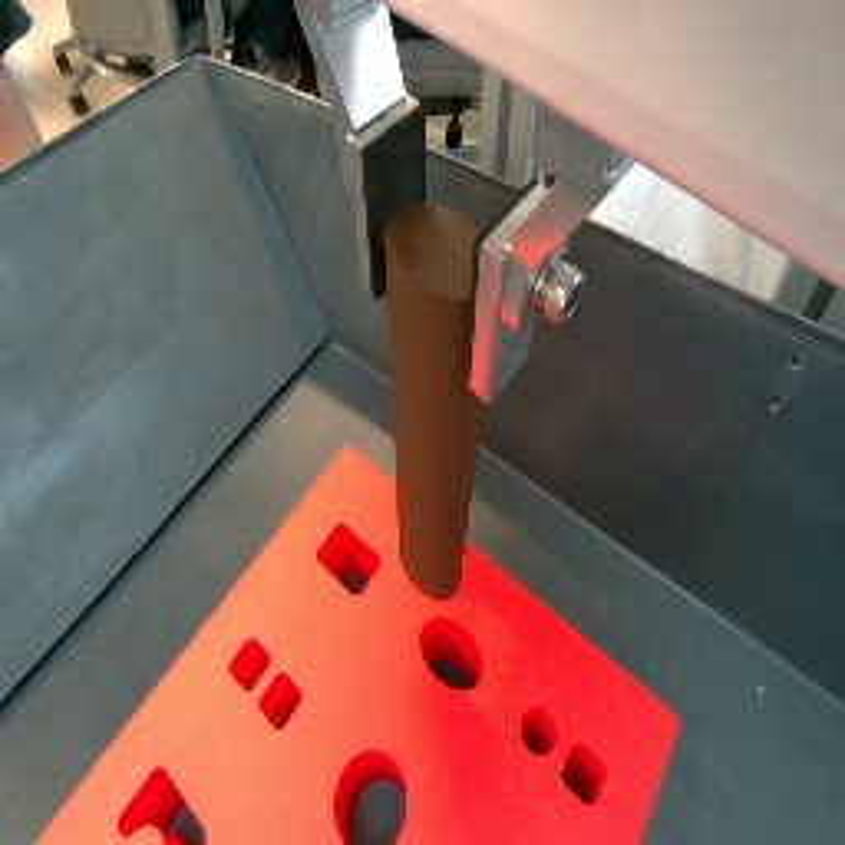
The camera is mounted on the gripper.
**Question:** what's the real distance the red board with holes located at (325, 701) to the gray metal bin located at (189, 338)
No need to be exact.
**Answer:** 10in

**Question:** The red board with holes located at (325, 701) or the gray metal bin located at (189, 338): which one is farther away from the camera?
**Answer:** the gray metal bin

